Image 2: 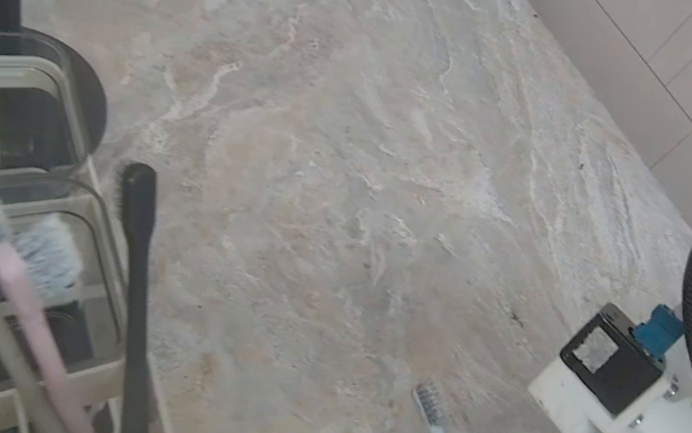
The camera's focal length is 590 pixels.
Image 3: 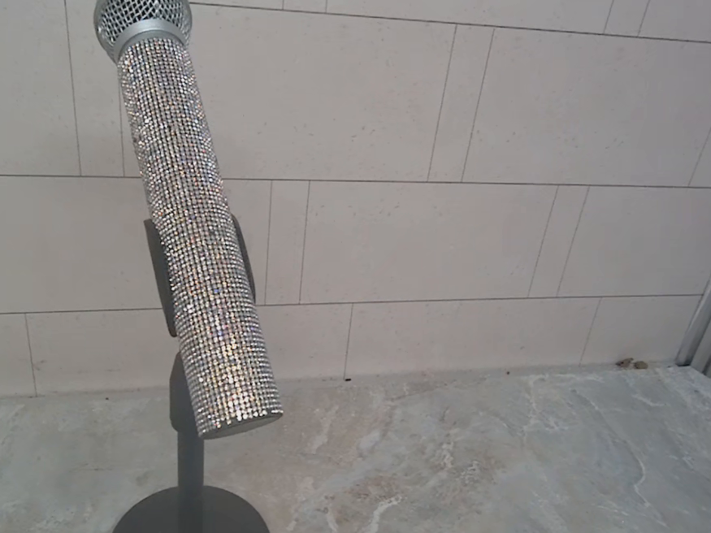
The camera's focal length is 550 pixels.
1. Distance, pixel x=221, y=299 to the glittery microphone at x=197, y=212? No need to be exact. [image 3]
roughly 4 centimetres
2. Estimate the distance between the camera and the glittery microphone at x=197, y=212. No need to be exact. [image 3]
roughly 24 centimetres
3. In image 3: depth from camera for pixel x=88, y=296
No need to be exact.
roughly 47 centimetres
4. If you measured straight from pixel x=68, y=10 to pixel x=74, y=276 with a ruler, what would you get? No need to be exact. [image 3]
roughly 20 centimetres
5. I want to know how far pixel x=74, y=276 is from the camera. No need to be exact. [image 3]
roughly 46 centimetres
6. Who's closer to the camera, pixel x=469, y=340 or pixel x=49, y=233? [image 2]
pixel x=49, y=233
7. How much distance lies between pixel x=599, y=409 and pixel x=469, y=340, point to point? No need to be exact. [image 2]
roughly 17 centimetres
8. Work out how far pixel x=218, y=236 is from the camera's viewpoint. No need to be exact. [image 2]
roughly 38 centimetres
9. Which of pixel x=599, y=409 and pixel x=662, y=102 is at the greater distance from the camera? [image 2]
pixel x=662, y=102
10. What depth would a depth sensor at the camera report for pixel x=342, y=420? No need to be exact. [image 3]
roughly 50 centimetres
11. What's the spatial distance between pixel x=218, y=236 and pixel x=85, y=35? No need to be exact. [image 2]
roughly 17 centimetres
